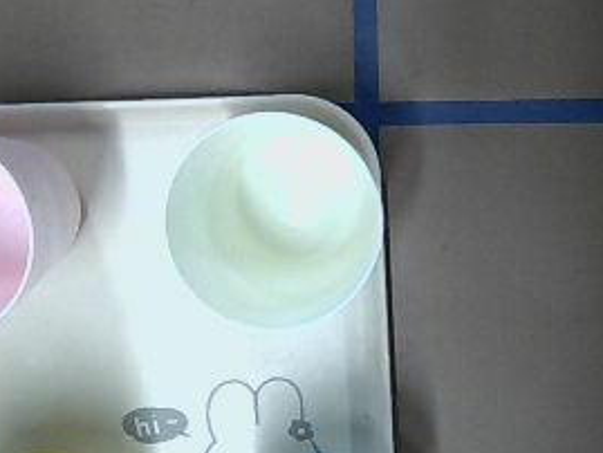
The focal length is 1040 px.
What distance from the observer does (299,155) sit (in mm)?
438

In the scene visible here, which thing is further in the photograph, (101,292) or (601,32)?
(101,292)

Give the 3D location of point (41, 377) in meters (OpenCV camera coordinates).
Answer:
(-0.111, 0.065, 0.465)

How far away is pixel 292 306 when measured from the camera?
0.41m

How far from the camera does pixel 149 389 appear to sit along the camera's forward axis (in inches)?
18.18

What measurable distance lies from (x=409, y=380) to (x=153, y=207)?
0.433 ft

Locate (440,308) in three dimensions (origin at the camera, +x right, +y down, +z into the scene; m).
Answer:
(0.060, 0.035, 0.444)

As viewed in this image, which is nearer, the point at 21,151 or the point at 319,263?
the point at 21,151

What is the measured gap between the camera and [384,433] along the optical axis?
17.77 inches

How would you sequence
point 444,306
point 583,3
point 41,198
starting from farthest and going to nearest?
point 444,306, point 583,3, point 41,198

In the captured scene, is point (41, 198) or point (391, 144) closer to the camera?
point (41, 198)

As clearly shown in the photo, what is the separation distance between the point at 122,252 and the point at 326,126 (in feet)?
0.34

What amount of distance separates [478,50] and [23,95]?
191 millimetres

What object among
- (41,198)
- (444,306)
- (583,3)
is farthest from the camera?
(444,306)

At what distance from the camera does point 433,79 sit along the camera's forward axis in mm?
429

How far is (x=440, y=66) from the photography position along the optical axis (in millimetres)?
428

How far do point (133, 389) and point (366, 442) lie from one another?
104 millimetres

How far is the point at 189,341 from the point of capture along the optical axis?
0.46 meters

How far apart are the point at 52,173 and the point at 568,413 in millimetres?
237

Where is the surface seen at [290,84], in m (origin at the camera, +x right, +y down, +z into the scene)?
(-0.004, -0.060, 0.437)

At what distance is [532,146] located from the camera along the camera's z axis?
16.86 inches

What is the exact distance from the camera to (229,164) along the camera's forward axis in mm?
433
